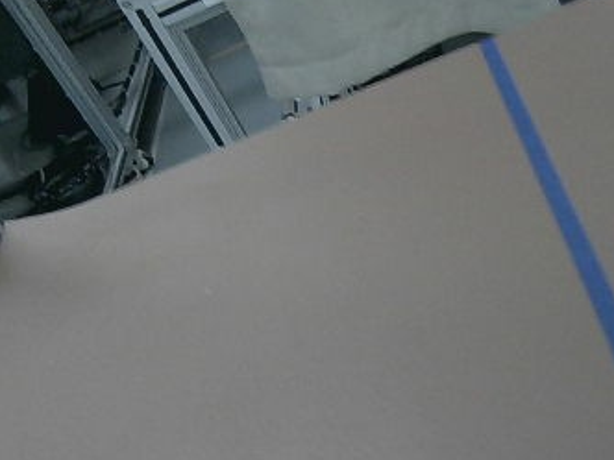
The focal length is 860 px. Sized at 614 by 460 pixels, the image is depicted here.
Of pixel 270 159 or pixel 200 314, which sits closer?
pixel 200 314

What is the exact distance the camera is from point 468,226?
0.43 meters

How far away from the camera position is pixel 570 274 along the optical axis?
1.226 ft

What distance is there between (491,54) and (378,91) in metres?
0.08

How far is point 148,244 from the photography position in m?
0.56

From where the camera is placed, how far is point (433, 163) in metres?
0.49

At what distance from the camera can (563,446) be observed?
0.31 m

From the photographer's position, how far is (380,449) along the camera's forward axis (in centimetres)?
34.6

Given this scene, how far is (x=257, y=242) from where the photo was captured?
50.8 cm

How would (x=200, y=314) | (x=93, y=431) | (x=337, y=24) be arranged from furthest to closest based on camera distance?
1. (x=337, y=24)
2. (x=200, y=314)
3. (x=93, y=431)

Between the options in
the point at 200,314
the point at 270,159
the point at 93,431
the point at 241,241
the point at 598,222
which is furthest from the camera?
the point at 270,159

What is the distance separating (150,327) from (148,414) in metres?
0.07

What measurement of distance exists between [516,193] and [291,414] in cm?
16.0

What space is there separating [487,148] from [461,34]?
77.3cm

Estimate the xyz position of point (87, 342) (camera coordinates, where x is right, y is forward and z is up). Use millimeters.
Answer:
(-128, 508, -66)

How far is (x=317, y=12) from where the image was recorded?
114.1 cm

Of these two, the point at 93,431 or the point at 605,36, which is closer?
the point at 93,431

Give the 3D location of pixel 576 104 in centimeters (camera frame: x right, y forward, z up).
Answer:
(14.8, 46.8, 6.9)

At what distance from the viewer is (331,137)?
0.56m

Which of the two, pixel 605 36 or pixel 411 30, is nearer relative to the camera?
pixel 605 36

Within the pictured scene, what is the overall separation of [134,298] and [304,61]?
71.8 cm

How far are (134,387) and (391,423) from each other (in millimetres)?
162

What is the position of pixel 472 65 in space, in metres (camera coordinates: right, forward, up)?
(0.107, 0.551, 0.106)
